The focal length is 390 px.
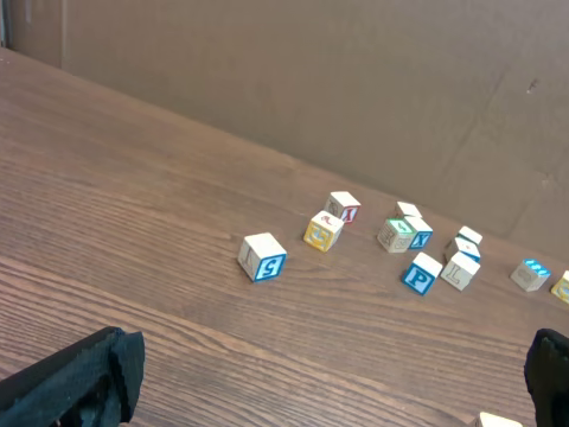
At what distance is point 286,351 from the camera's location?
0.993 ft

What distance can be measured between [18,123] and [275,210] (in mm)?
305

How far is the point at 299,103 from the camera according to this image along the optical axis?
59.8 centimetres

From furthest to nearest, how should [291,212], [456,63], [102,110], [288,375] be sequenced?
1. [102,110]
2. [456,63]
3. [291,212]
4. [288,375]

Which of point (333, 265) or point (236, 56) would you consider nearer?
point (333, 265)

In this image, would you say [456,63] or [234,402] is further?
[456,63]

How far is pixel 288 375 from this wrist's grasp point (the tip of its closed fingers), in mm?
209

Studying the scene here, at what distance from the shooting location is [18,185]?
373 millimetres

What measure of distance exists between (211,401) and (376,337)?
0.16 m

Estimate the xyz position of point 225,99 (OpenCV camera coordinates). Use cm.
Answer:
(-9.1, -18.1, 62.1)

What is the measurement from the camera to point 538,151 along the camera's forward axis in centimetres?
54.5

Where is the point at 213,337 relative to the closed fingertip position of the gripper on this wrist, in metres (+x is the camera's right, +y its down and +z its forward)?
(-0.060, 0.059, 0.200)

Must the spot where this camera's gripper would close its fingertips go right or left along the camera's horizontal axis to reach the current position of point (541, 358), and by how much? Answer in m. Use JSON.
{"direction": "right", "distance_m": 0.051}

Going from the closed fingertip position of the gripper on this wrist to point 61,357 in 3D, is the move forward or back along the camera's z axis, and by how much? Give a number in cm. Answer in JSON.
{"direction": "back", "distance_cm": 1.7}

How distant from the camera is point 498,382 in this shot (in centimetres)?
33.7

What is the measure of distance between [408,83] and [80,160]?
1.427ft

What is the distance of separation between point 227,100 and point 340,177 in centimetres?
21.8

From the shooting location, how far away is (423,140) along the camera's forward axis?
579 millimetres

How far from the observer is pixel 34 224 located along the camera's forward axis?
338 mm

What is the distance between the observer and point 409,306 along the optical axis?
394mm

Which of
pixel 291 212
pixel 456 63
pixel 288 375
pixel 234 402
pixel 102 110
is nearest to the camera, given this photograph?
pixel 234 402

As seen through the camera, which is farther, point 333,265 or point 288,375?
point 333,265

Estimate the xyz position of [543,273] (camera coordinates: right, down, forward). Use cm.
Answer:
(34.3, 7.9, 47.7)

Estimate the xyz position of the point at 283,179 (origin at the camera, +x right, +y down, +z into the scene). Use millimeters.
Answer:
(1, -47, 545)

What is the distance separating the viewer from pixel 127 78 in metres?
0.64

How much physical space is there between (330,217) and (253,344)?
17.8 centimetres

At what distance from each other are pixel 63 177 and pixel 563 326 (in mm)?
593
